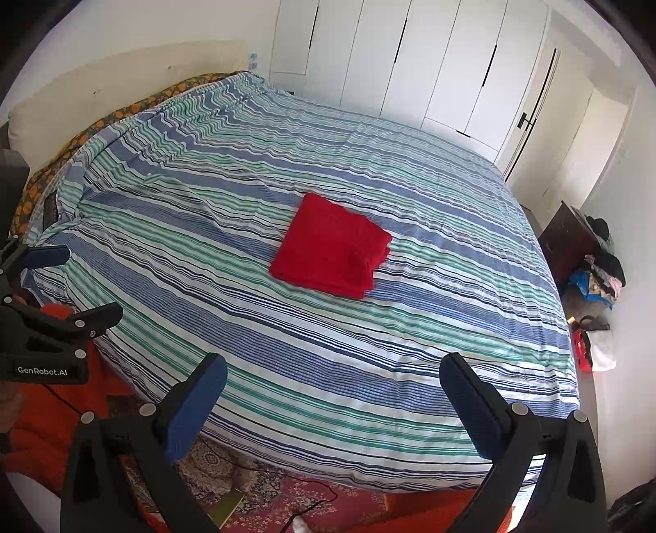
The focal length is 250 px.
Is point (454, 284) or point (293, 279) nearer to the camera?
point (293, 279)

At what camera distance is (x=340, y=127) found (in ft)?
3.539

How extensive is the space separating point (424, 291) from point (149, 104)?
125.5 cm

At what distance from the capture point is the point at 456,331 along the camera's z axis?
16.72 inches

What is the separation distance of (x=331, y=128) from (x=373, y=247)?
2.808 feet

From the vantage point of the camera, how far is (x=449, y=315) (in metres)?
0.443

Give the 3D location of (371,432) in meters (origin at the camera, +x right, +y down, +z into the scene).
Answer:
(0.053, 0.198, 0.292)

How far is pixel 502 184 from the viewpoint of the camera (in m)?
1.045

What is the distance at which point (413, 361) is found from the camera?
1.223 ft

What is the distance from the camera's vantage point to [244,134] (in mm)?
849

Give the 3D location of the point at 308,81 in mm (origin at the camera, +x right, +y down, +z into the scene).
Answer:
(-214, -1883, 1794)

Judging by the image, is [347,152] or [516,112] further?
[516,112]

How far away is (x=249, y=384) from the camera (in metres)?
0.309

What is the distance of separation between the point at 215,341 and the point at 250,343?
5.4 centimetres

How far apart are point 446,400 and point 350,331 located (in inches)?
7.53

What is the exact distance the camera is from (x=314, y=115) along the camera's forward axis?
1162 millimetres

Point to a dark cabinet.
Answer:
(568, 246)

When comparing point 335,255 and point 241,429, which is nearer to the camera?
point 241,429
